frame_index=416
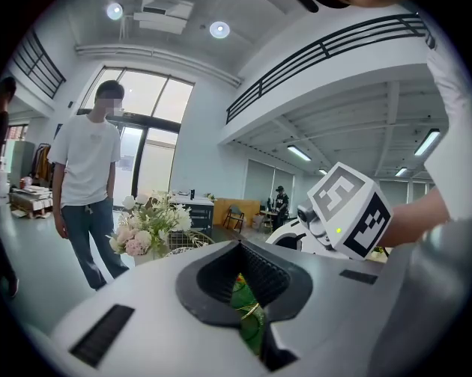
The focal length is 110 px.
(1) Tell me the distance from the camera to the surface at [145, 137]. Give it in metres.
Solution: 2.44
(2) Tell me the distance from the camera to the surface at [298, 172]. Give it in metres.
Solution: 5.29
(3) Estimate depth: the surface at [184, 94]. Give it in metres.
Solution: 2.80
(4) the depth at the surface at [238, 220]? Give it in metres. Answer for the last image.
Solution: 3.63
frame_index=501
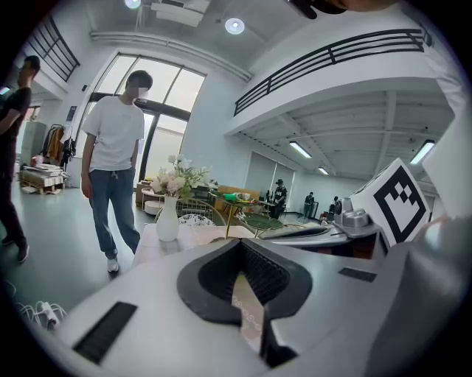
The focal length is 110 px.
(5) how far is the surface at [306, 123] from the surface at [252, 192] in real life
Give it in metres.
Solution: 2.93
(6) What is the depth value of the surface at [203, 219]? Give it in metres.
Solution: 0.91
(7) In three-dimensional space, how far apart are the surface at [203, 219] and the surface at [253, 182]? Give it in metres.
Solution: 3.58
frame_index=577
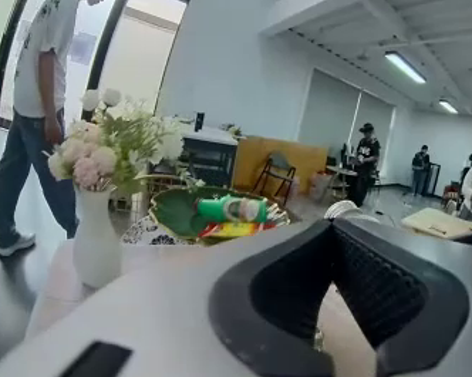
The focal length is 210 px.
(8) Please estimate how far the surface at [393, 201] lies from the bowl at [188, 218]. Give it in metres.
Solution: 5.06
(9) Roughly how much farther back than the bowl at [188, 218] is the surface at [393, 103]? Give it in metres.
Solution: 3.86
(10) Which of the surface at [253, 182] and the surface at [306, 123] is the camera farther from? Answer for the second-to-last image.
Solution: surface at [253, 182]
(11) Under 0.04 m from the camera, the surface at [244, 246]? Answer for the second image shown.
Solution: No
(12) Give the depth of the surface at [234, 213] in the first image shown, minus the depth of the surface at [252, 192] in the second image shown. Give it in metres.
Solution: -0.78
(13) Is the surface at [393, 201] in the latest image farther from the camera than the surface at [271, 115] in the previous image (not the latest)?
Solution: Yes
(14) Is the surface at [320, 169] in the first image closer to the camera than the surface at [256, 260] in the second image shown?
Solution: No
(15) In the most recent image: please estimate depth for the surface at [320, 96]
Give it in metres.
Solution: 3.63
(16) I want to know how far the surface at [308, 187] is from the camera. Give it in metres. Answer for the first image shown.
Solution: 4.99
